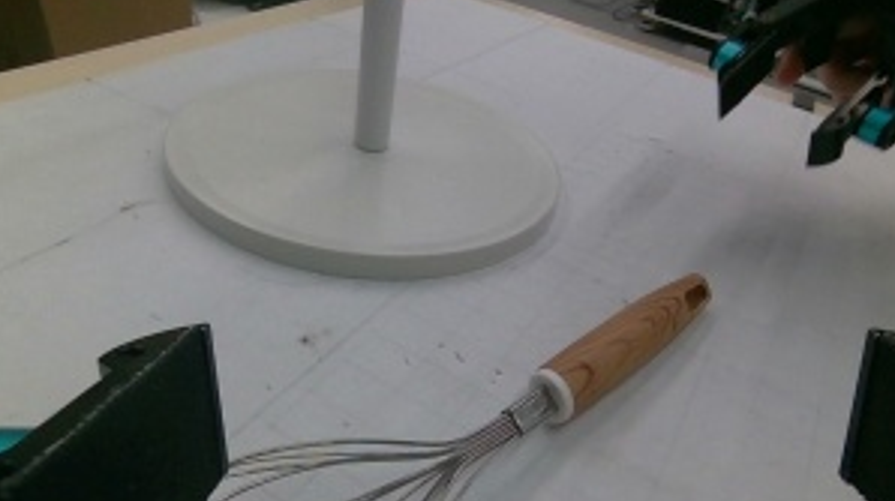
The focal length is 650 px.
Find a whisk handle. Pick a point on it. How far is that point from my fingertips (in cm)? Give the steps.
Where the fingertips would meet: at (527, 355), depth ≈ 11.2 cm
Whisk handle: at (587, 370), depth ≈ 22.9 cm
Ahead = object depth - fingertip depth = 22.9 - 11.2 = 11.7 cm
Right of the fingertips ≈ 3.2 cm
Down from the fingertips ≈ 1.2 cm
Straight-line distance = sqrt(ahead^2 + right^2 + down^2) = sqrt(11.7^2 + 3.2^2 + 1.2^2) = 12.2 cm
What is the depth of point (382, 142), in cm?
34.9
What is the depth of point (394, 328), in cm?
26.0
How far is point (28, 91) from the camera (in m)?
0.363
